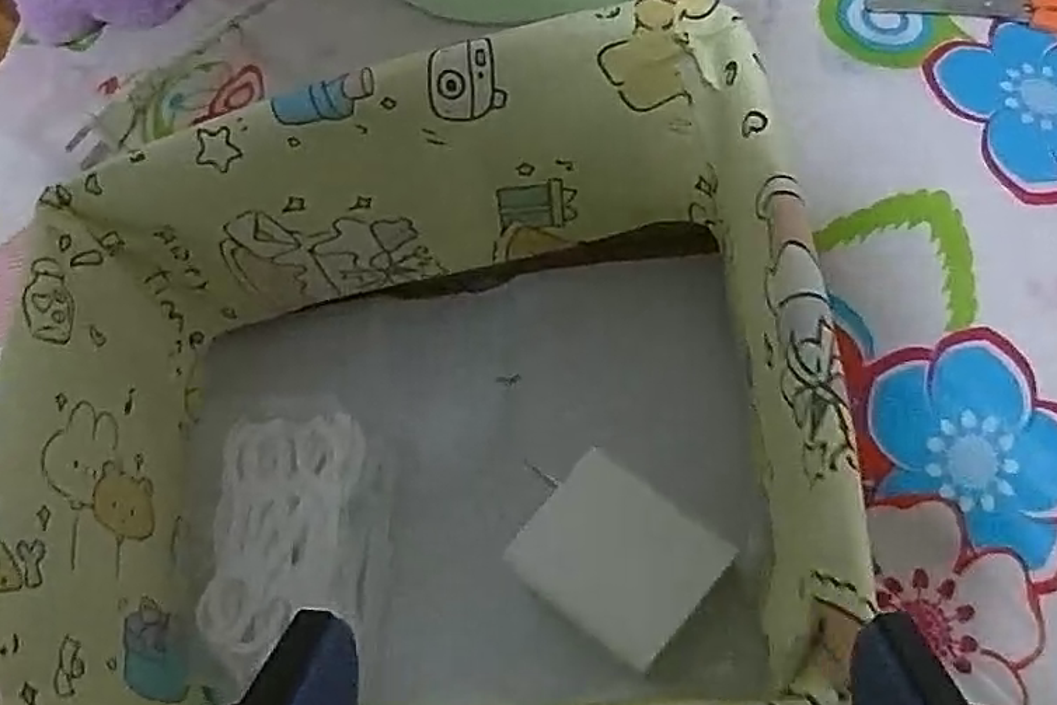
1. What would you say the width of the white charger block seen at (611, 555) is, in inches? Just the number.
1.8
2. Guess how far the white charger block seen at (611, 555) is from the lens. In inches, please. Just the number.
8.1
